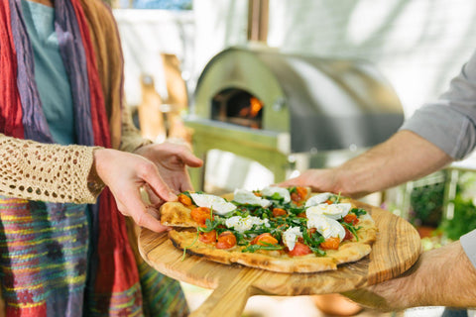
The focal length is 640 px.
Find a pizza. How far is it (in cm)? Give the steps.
Pixel: (271, 228)
Edges: (162, 222), (376, 234)
Apparent size = √((376 - 162)² + (234 - 222)²) = 214 px
True size ≈ 33.0 cm
Depth = focal length × true size / apparent size = 640 × 33.0 / 214 = 98.7 cm
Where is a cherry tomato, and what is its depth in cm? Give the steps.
Pixel: (265, 240)
Edges: (251, 242), (276, 239)
Apparent size = √((276 - 251)² + (242 - 239)²) = 25 px
True size ≈ 3.7 cm
Depth = focal length × true size / apparent size = 640 × 3.7 / 25 = 94.7 cm
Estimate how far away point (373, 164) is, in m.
1.213
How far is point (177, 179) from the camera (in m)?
1.151
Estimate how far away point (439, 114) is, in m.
1.201
